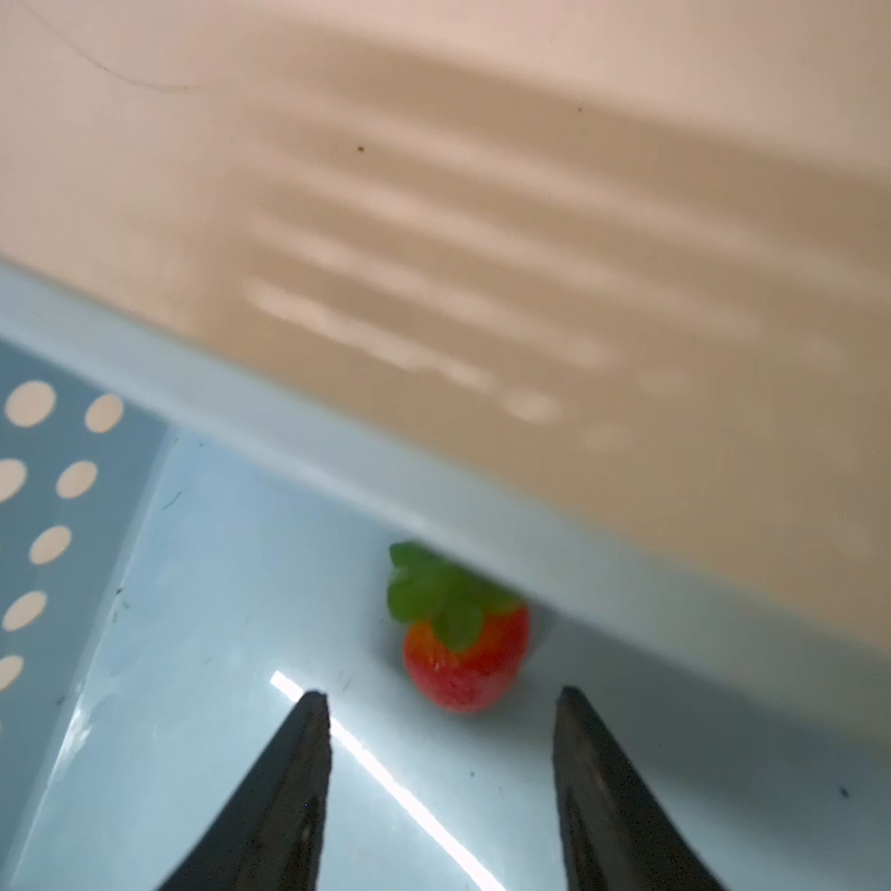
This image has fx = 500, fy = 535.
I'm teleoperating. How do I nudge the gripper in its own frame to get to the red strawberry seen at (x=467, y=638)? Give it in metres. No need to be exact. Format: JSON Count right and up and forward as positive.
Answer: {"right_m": 0.01, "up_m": 0.01, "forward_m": 0.01}
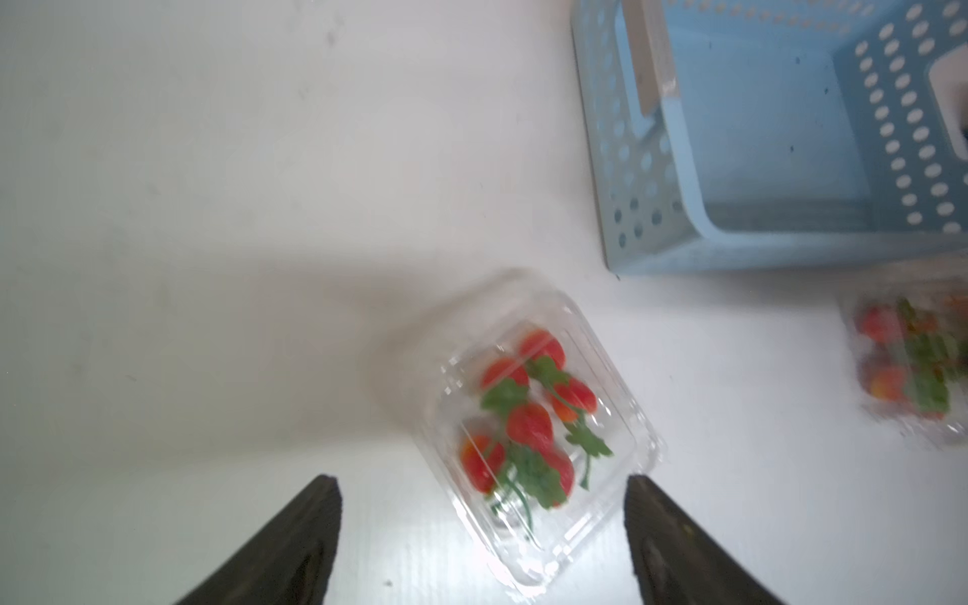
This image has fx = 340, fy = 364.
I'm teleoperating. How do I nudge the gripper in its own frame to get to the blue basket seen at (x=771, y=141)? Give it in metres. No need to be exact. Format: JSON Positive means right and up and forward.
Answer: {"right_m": 0.24, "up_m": 0.07, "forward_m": 0.24}
